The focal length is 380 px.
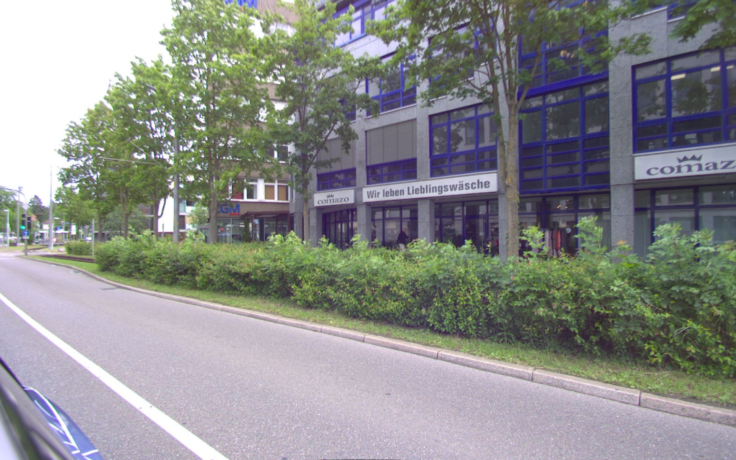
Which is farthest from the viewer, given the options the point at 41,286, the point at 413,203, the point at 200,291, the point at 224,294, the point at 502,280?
the point at 413,203

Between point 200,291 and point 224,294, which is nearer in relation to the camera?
point 224,294

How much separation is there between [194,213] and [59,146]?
21133 mm

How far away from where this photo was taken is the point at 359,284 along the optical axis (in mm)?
6497

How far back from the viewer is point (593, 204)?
15.5m

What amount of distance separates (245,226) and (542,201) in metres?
18.9

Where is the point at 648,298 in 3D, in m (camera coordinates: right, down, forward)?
(3.03, 0.72, 4.05)

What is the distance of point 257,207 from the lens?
31.9 meters

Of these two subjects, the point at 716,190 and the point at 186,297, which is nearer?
the point at 186,297

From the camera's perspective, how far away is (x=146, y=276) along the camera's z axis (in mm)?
12715

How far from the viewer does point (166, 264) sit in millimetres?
11612

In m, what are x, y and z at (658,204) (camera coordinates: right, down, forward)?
(10.84, -0.88, 13.98)

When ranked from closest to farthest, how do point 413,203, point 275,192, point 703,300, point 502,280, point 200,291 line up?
1. point 703,300
2. point 502,280
3. point 200,291
4. point 413,203
5. point 275,192

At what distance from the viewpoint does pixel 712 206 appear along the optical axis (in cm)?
1290

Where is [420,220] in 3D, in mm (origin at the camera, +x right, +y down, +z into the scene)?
(3092, -433, 20446)

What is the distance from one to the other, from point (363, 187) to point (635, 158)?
11388mm

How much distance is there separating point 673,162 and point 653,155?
1.77ft

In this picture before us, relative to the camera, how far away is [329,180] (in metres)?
21.5

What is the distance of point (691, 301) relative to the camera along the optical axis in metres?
3.95

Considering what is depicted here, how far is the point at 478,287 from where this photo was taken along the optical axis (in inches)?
206

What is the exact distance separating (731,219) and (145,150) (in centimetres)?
3077

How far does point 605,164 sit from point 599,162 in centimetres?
22

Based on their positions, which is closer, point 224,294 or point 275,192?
point 224,294
